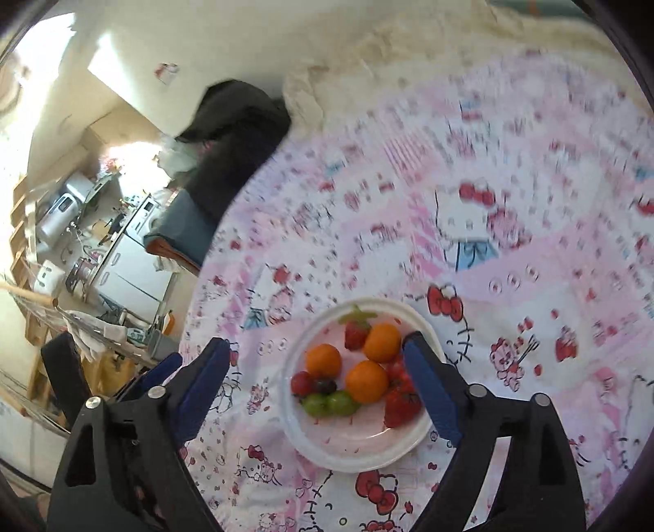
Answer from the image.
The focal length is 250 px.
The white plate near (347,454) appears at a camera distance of 21 cm.
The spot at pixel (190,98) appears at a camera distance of 114 cm.
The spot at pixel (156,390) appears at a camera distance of 7 cm.
